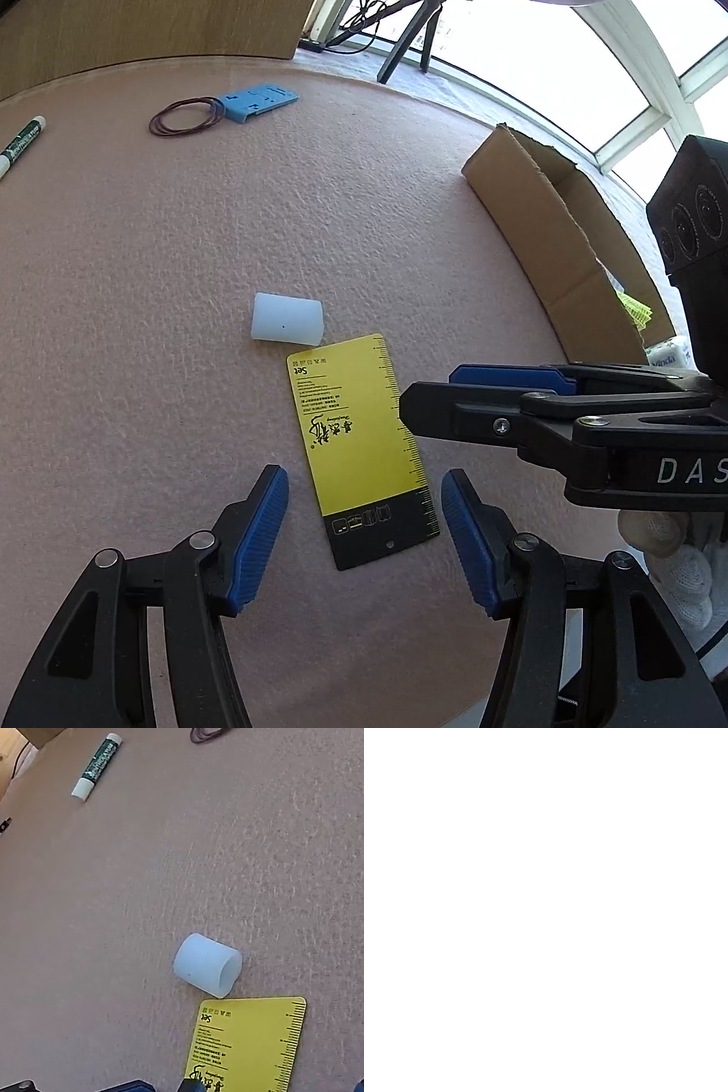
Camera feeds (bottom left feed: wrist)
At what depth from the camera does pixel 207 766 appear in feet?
0.801

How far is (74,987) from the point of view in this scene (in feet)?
0.817

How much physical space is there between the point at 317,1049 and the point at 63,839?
29.7 cm

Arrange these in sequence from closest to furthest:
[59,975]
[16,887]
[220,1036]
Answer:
[220,1036]
[59,975]
[16,887]

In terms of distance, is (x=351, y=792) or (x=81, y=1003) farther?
(x=81, y=1003)

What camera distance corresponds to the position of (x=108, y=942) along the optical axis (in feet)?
0.783

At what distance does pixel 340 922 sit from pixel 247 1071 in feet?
0.226

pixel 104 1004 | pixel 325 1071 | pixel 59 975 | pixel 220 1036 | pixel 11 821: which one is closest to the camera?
pixel 325 1071

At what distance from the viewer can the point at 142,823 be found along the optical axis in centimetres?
26.5

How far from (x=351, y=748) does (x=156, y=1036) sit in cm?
17.1

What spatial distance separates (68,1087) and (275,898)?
0.168m

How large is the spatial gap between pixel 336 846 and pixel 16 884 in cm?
34.6

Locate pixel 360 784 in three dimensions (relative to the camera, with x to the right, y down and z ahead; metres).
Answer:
(0.077, -0.060, 0.161)

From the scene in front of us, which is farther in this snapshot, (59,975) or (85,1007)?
(59,975)

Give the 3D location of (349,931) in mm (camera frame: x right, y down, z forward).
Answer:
(62, 7, 138)

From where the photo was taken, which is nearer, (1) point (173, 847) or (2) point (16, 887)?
(1) point (173, 847)

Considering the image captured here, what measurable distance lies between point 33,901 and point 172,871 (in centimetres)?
18.2

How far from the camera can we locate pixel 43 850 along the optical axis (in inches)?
14.96

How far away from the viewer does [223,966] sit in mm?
158

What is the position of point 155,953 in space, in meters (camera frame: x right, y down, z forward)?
(-0.014, 0.022, 0.206)

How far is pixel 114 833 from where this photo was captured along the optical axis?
28.7 centimetres

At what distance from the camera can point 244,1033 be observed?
0.494 ft

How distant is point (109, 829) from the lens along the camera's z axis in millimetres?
295
